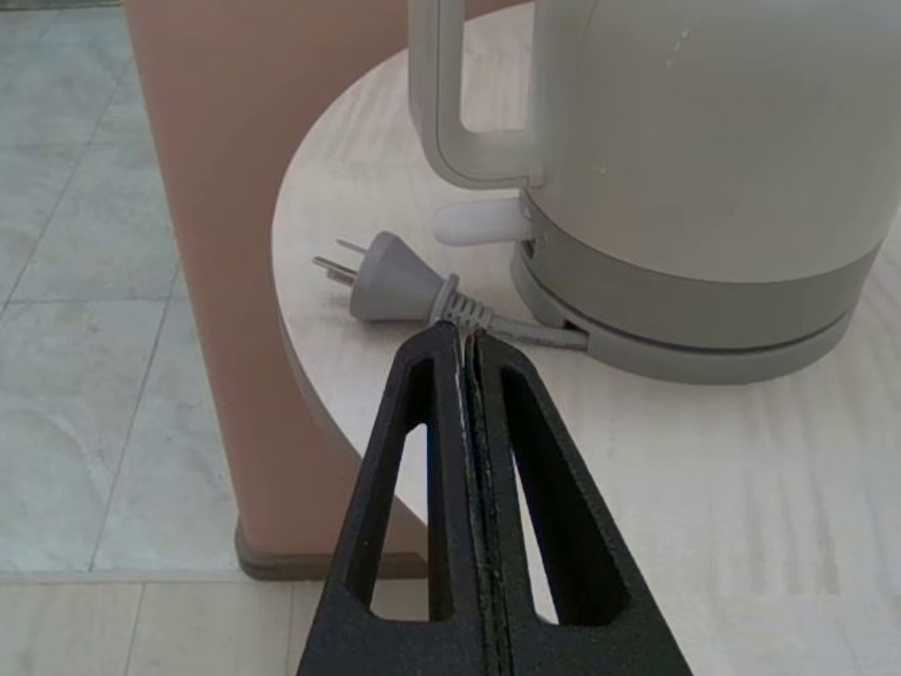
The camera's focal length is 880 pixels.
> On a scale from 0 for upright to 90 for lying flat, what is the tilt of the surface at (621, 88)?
4 degrees
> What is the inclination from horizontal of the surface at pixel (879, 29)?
80 degrees
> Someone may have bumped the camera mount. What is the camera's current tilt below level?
41 degrees
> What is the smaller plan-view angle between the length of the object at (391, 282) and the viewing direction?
87 degrees
